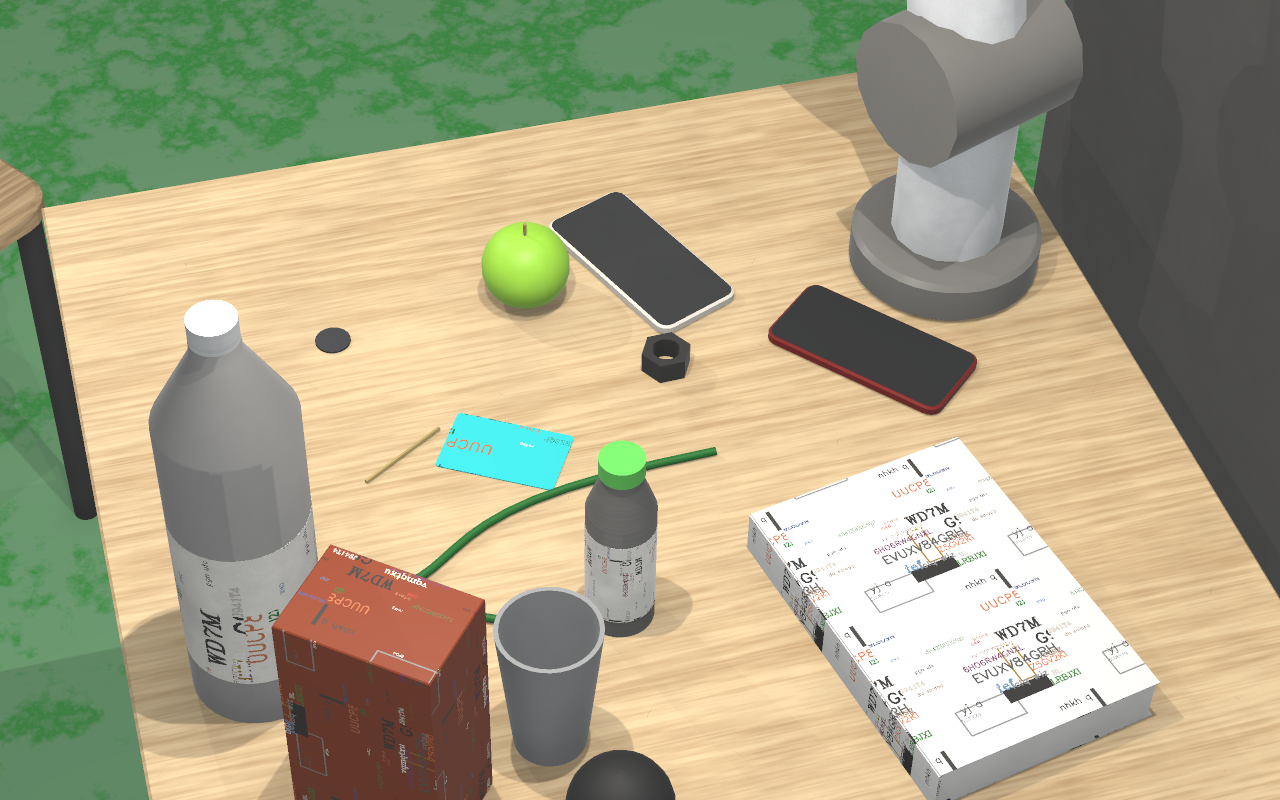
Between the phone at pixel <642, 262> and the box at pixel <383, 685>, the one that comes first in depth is the box.
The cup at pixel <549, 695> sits 1.51 meters from the camera.
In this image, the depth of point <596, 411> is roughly 1.79 meters.
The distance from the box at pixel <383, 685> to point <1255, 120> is 0.80 meters.
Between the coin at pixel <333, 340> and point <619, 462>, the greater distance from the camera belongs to the coin at pixel <333, 340>.
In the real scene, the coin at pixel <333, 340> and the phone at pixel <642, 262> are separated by 0.24 meters, point to point.
